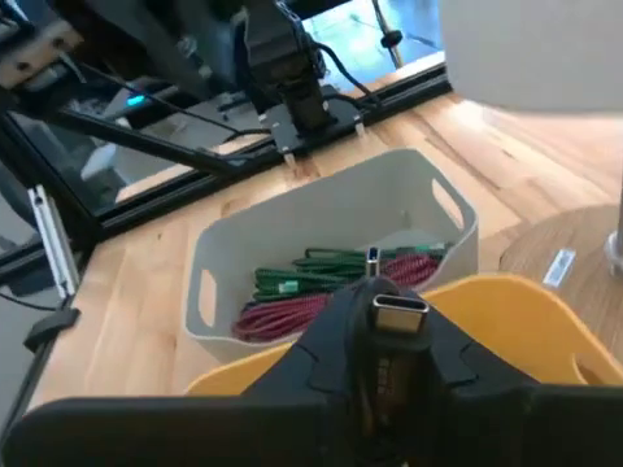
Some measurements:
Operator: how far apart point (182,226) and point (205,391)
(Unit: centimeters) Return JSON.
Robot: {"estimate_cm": 37.0}
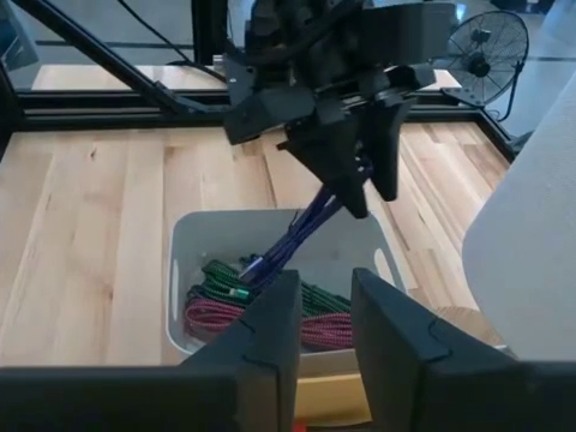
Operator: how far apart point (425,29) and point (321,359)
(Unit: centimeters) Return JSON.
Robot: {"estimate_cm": 24.3}
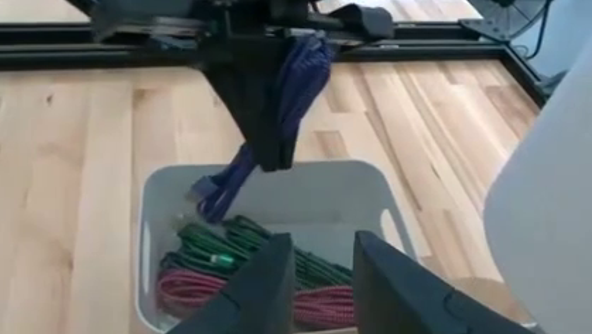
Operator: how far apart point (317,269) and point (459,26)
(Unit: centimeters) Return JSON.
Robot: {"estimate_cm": 51.8}
